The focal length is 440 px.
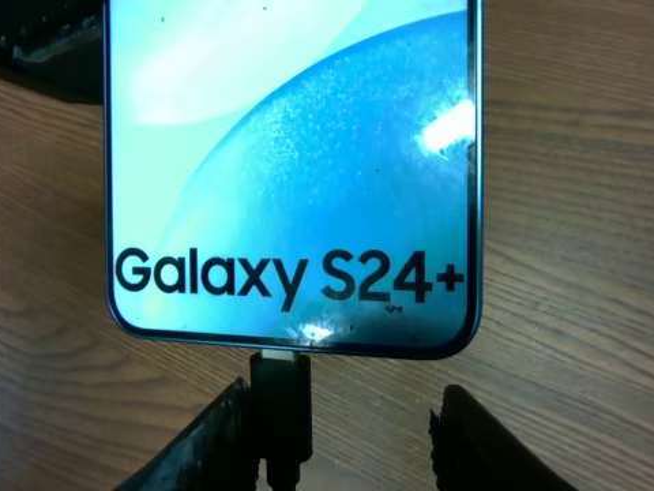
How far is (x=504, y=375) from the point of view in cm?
25.4

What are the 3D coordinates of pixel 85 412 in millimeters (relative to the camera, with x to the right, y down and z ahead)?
(-169, 117, 320)

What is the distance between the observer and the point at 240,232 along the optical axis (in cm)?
7.9

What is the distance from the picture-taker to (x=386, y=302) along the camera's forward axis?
0.072m

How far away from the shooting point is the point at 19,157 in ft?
1.328

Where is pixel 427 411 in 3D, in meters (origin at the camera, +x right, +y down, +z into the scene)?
(0.060, 0.099, 0.261)

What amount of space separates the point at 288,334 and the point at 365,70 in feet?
0.151

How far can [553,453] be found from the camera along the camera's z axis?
0.778ft

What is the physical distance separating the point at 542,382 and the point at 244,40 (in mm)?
249

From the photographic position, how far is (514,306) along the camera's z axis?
0.263 metres

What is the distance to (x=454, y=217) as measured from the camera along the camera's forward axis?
0.069m

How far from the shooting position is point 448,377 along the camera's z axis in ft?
0.861

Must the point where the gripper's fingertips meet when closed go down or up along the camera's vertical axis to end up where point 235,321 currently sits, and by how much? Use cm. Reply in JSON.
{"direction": "up", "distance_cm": 2.1}

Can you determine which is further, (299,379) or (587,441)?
(587,441)

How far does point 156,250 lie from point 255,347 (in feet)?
0.086

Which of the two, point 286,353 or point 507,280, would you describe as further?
point 507,280

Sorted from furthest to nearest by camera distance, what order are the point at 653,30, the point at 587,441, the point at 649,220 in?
the point at 653,30
the point at 649,220
the point at 587,441

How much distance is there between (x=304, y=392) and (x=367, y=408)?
0.200 m

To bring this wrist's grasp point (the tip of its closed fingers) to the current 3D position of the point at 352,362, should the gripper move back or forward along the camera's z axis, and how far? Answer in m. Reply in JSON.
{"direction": "forward", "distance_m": 0.186}

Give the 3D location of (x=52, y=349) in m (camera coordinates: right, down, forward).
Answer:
(-0.203, 0.078, 0.341)

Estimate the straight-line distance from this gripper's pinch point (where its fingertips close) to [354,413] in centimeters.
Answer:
19.0

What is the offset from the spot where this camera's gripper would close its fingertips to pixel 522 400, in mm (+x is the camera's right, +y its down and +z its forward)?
(107, 55, 154)

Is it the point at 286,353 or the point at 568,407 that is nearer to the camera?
the point at 286,353

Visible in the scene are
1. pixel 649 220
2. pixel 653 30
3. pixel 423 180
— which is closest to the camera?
pixel 423 180

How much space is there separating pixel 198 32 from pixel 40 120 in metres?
0.411

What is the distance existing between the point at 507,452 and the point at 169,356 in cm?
28.9

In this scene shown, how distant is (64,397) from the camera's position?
0.328 meters
